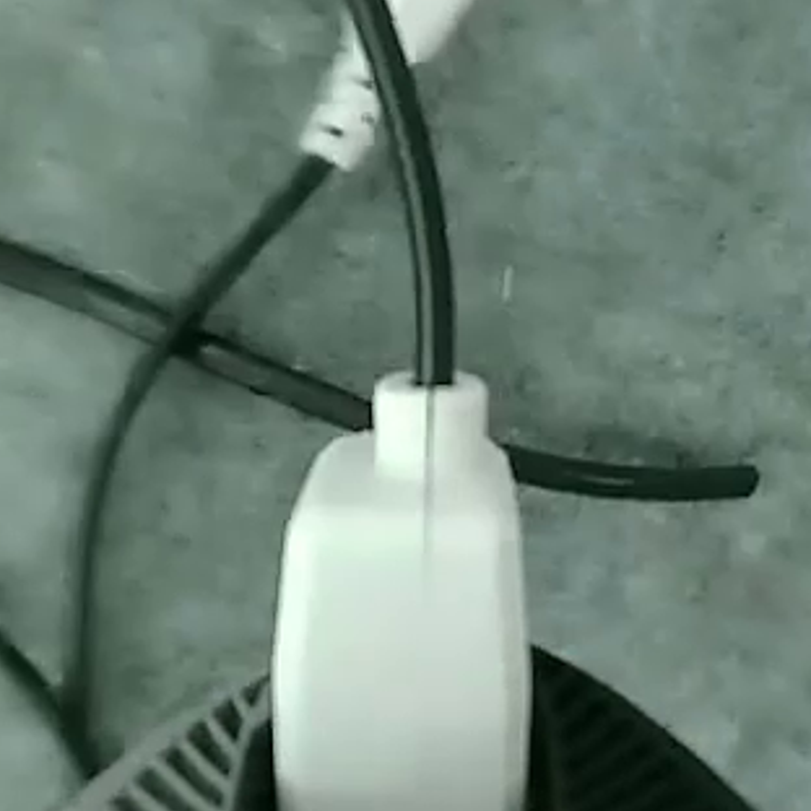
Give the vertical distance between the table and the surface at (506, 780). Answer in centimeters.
approx. 6.5cm
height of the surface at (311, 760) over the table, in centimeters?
approx. 6.4cm
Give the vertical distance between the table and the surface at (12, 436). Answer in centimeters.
approx. 0.0cm
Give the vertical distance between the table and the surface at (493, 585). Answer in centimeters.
approx. 6.4cm
